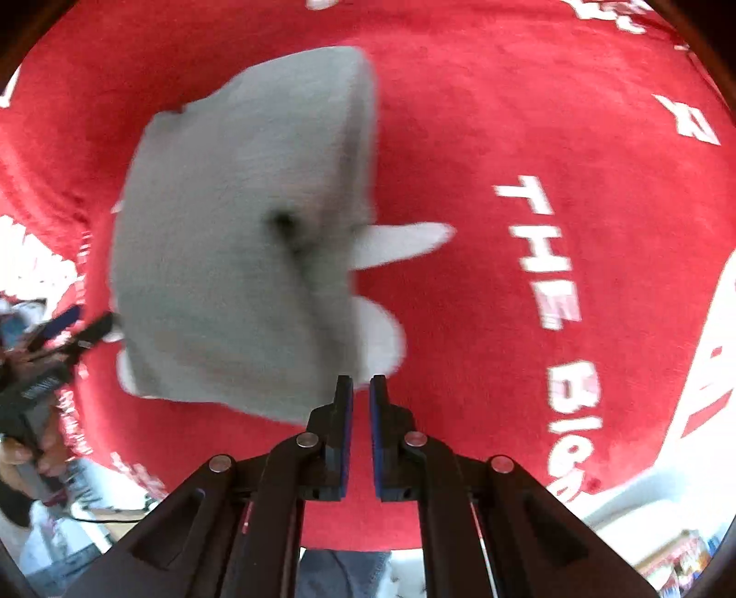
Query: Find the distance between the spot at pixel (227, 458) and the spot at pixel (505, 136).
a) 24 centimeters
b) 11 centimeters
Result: a)
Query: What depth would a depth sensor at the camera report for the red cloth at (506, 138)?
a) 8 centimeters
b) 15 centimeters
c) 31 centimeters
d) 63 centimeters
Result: b)
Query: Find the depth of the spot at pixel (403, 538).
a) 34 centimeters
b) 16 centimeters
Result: b)
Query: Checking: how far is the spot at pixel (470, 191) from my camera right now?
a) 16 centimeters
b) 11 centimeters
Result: a)
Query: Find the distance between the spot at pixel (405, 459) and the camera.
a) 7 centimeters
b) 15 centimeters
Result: a)
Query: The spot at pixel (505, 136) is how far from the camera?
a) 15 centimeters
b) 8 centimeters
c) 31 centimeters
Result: a)
